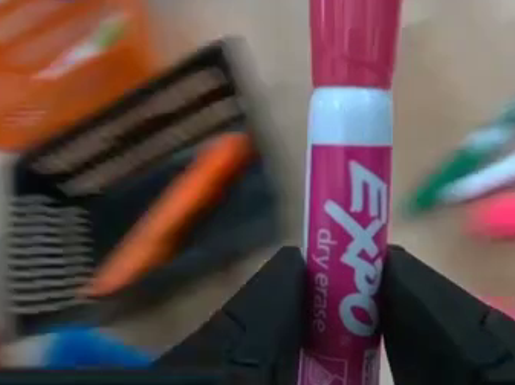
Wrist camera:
### Considering only horizontal position, should the pink marker @ (347, 167) be moved right or left to be centred in the frame?
left

### Answer right or left: where is the orange marker @ (170, 211) relative to the pink marker @ (347, 167) in the photo?
left

### Is the orange marker @ (170, 211) narrower than a width of 3.9 centimetres?
yes

### Using the pink marker @ (347, 167) as the baseline, is the orange marker @ (170, 211) farther from the camera or closer to it?
farther

